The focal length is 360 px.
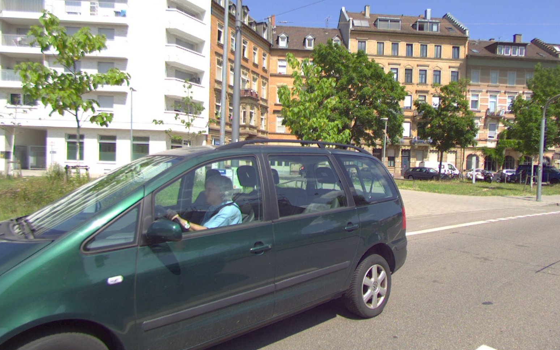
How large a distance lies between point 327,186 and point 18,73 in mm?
9953

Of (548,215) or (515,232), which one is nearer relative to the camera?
(515,232)

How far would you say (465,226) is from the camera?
32.5 feet

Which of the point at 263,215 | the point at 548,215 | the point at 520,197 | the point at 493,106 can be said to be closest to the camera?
the point at 263,215

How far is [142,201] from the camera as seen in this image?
7.80 feet

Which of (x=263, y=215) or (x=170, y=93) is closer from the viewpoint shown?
(x=263, y=215)

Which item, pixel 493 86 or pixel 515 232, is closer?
pixel 515 232

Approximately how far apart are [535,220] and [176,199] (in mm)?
12487

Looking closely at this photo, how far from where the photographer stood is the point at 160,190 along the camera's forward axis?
2.39m

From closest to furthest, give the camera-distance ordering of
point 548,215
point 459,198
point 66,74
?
point 66,74
point 548,215
point 459,198

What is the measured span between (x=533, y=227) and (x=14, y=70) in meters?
14.8

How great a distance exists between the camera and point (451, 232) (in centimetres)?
885

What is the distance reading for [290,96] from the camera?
1469 centimetres

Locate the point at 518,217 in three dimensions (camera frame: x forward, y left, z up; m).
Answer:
(12.01, -8.13, -1.39)

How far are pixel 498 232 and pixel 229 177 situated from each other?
8393 mm

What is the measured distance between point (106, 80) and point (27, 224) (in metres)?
9.23

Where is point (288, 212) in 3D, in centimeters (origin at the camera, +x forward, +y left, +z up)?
(411, -10, -41)

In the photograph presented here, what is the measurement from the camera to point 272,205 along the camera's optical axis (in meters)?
4.51

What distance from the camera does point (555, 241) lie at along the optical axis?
25.5ft

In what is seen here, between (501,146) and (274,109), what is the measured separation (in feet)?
100

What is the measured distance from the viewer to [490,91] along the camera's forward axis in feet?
155

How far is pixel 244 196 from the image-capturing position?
3.12m

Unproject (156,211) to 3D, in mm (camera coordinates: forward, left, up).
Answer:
(3859, 1309, -380)
